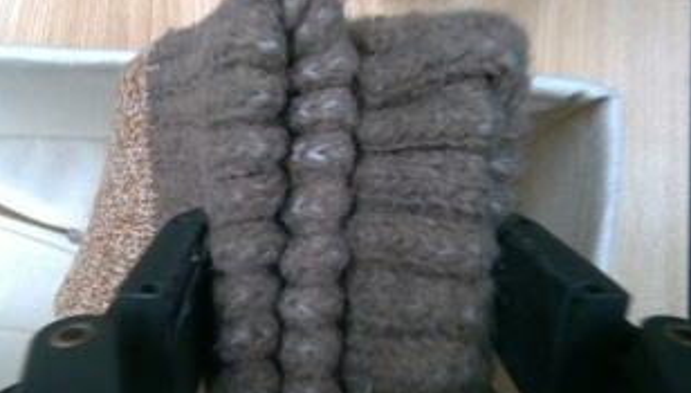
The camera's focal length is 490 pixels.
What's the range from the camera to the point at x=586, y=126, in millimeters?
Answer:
Around 128mm.
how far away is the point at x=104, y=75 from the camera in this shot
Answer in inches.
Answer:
5.6in or so.
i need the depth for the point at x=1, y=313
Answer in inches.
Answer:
8.4in from the camera.
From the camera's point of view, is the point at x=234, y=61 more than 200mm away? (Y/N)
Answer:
N
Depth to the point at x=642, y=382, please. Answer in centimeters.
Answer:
Depth: 6.5cm.
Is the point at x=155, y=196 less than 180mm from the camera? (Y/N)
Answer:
Y
